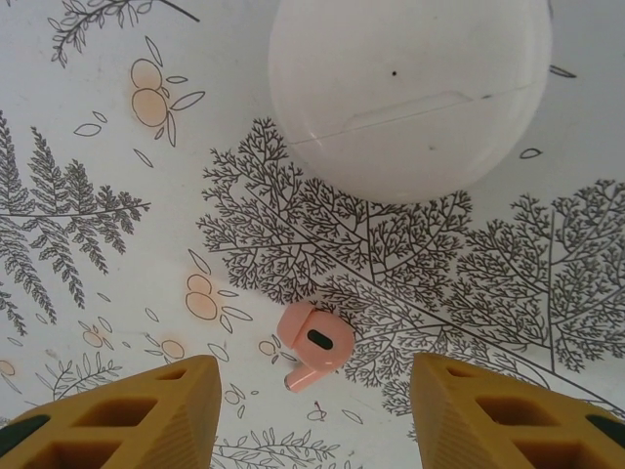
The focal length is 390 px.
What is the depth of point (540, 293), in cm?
9.2
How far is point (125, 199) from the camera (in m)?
0.11
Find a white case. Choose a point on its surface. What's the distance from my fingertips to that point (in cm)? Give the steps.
Where the fingertips would meet: at (315, 374), depth ~ 9.4 cm
White case: at (410, 94), depth ~ 6.4 cm
Ahead = object depth - fingertip depth = 6.4 - 9.4 = -3.0 cm
Right of the fingertips ~ 1.6 cm
Down from the fingertips ~ -5.8 cm
Distance = sqrt(ahead**2 + right**2 + down**2) = sqrt((-3.0)**2 + 1.6**2 + (-5.8)**2) = 6.7 cm
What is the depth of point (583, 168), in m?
0.08
